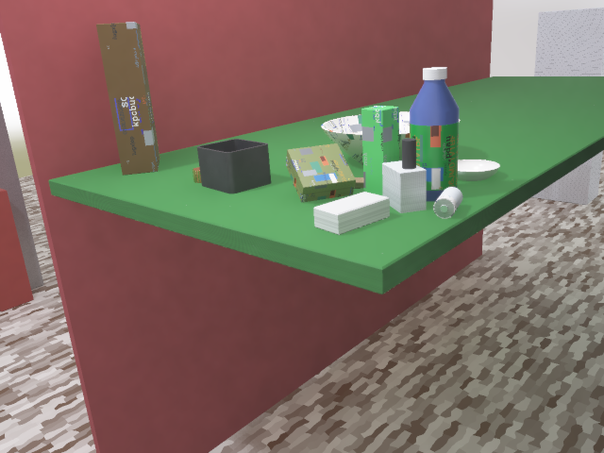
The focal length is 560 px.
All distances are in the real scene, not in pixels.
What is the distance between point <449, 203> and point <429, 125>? About 11.0cm.
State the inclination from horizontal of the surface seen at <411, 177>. About 90°.
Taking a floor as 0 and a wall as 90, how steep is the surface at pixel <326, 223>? About 90°.
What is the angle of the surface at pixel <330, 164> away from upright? About 59°.
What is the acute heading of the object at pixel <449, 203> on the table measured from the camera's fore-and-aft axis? About 26°.
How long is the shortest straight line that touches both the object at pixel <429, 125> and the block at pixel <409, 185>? About 0.6cm.
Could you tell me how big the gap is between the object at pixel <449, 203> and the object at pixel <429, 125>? About 2.0cm.
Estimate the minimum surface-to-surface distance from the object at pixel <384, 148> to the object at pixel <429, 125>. About 1.4cm.
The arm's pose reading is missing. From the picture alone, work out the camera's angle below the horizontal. About 19°.
